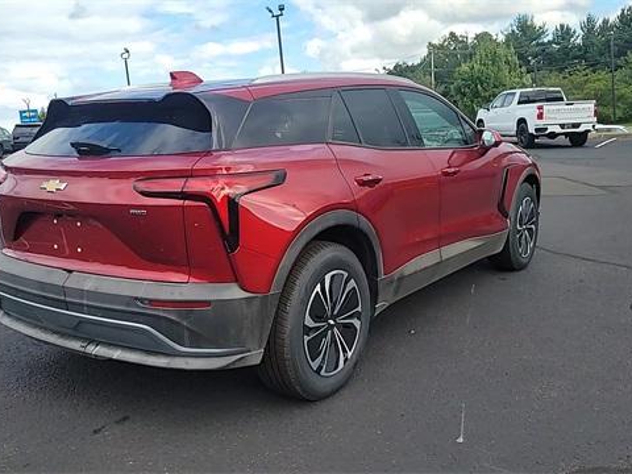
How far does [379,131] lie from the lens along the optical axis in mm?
4110

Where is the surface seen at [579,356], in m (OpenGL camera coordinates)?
(1.54, -0.70, -3.92)

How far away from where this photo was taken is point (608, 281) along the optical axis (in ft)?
17.9

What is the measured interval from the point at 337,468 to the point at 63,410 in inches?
59.8

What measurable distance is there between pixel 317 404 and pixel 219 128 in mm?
1472

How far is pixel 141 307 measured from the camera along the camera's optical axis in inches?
118

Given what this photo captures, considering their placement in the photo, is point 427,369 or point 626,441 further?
point 427,369

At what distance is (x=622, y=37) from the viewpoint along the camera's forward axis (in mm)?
68695

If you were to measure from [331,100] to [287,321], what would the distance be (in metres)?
1.38

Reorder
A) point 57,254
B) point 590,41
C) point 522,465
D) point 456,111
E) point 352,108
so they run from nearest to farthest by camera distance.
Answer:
point 522,465, point 57,254, point 352,108, point 456,111, point 590,41

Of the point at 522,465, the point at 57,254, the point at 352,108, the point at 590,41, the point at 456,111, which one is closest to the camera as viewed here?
the point at 522,465

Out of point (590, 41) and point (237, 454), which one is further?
point (590, 41)

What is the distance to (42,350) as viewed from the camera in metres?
4.29

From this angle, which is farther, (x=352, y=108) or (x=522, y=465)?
(x=352, y=108)

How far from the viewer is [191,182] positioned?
289 centimetres

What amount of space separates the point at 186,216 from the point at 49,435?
1293 mm

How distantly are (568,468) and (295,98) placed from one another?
2230 millimetres

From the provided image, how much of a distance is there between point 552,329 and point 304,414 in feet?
6.28

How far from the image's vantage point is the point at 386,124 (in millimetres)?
4196

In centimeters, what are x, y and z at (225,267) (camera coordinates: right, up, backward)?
(-40, -14, -298)

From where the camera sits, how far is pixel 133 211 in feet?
9.77

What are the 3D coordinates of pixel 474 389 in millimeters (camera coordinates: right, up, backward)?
(836, -801, -3540)

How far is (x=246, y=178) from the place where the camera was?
9.86 feet
